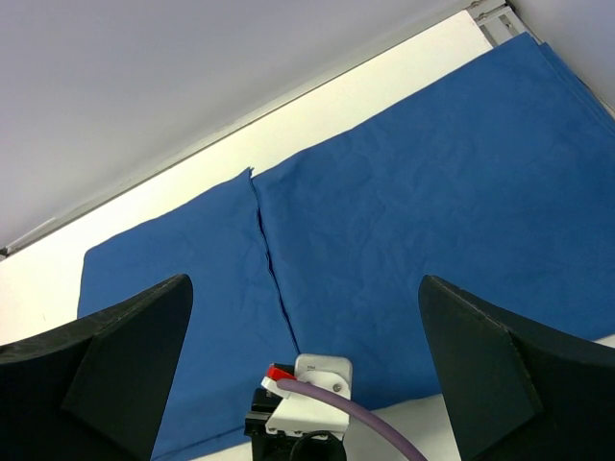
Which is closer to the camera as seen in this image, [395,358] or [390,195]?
[395,358]

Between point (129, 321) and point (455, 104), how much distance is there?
51.5cm

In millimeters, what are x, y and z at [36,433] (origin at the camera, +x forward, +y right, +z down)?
(67, -48, 37)

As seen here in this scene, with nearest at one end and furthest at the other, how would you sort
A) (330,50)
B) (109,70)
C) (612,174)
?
1. (612,174)
2. (109,70)
3. (330,50)

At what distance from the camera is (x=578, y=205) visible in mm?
402

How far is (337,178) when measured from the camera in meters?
0.528

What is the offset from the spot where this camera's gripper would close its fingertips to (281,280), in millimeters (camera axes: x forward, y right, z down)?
(311, -27, 44)

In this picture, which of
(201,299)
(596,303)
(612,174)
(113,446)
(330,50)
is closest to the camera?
(113,446)

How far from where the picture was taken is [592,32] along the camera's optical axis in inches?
16.84

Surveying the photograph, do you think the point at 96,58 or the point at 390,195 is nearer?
the point at 390,195

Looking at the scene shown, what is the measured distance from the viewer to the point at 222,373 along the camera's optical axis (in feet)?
1.485

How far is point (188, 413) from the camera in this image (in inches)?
18.69

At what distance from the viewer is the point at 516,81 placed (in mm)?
483

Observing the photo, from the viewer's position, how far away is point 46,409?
68 millimetres

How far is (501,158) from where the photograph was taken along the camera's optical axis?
454 millimetres

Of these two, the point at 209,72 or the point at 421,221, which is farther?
the point at 209,72

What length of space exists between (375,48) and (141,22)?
0.353 m

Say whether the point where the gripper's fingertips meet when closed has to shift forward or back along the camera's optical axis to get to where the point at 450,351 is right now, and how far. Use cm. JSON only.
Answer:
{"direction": "back", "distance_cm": 3.4}

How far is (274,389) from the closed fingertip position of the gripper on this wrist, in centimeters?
14.7

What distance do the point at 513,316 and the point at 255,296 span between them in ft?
1.288

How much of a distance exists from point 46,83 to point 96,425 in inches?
24.91

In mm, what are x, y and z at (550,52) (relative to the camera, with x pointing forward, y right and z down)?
(482, 316, -228)

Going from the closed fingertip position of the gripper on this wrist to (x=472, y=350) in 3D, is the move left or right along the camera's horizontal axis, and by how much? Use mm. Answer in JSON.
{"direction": "right", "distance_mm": 47}

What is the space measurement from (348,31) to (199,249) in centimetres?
41.3

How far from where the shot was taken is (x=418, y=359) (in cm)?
41.3

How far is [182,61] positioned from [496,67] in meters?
0.453

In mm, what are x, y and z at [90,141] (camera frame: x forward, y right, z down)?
(671, -384, -157)
